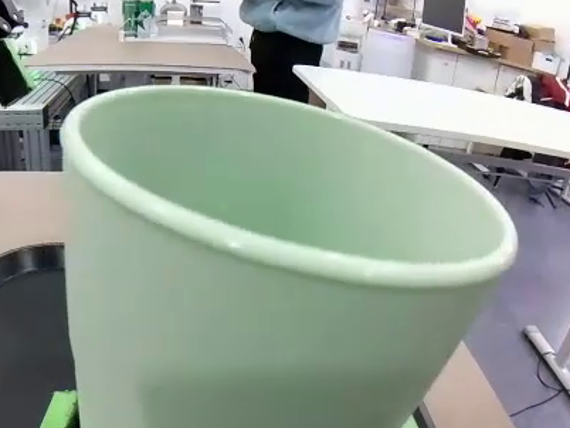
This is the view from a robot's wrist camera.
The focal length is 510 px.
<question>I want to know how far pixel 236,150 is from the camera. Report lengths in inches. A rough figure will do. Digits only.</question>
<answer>5</answer>
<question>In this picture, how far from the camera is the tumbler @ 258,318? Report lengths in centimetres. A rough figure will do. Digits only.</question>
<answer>6</answer>
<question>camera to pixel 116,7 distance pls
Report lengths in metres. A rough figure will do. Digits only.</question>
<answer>3.23</answer>
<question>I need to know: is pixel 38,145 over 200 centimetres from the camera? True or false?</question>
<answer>False</answer>
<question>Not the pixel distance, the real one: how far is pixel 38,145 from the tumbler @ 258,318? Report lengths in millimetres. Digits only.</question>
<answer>1462</answer>
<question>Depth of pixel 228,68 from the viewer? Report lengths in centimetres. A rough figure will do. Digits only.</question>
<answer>126</answer>
